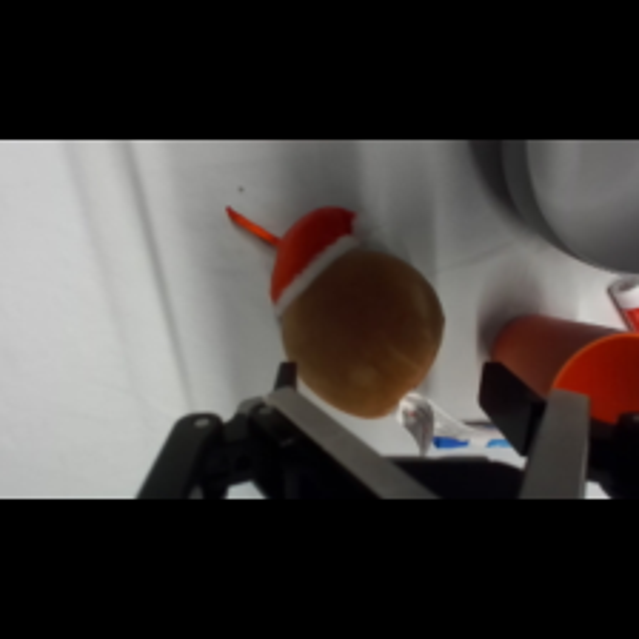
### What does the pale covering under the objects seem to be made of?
It seems to be made of fabric, since it has soft creases.

### So how far away from us is the spot near (360,332) in this picture (centimetres)?
The spot near (360,332) appears at a camera distance of 18.3 cm.

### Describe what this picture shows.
A gripper's jaws are in front of a rounded brown object with a red and white part at one end, next to an orange cup and a grey round item on a white surface.

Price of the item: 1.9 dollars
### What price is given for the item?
The price given is 1.9 dollars.

### Depth to pixel (152,369), please. Answer in centimetres.
Pixel (152,369) sits 26.2 cm from the camera.

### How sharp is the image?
Rather blurry and soft

